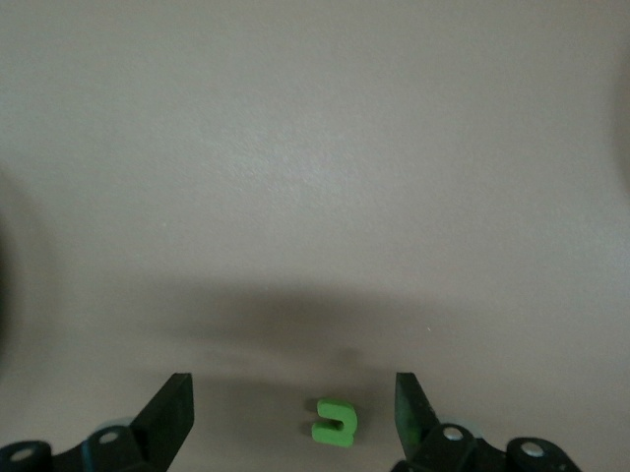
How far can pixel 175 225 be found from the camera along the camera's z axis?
0.220 meters

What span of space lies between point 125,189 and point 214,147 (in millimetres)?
56

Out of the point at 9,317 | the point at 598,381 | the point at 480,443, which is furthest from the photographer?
the point at 598,381

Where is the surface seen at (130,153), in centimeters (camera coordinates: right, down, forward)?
(-10.8, -5.0, 21.8)

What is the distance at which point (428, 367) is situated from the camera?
0.229 metres

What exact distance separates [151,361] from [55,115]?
151mm

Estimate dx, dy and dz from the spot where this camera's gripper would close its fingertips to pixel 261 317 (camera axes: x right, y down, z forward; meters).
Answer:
(-0.023, -0.017, 0.059)

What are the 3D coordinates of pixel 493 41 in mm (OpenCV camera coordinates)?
(107, -121, 230)

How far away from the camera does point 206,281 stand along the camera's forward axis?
0.725 ft

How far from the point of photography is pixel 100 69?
0.217 m

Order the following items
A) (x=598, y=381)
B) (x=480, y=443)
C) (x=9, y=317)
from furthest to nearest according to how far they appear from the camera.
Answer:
(x=598, y=381) > (x=9, y=317) > (x=480, y=443)

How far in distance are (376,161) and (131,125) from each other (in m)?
0.143

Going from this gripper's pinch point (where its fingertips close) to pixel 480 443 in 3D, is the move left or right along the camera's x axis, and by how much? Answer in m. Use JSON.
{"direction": "right", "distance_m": 0.058}

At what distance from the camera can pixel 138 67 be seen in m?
0.218

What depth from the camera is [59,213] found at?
21.6 centimetres

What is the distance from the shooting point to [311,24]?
0.733 ft

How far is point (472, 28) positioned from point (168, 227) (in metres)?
0.217

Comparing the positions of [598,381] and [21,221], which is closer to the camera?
[21,221]

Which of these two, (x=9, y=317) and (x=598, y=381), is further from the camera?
(x=598, y=381)

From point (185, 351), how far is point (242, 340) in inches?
1.32

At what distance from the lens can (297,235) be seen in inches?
8.81

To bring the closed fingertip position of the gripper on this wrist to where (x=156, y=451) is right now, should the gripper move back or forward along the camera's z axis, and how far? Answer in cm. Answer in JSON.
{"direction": "back", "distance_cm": 4.6}

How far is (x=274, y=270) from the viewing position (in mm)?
223

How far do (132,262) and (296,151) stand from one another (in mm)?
114

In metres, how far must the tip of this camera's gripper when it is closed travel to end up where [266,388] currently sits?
0.067

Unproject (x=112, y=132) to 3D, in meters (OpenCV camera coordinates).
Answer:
(-0.118, -0.062, 0.217)
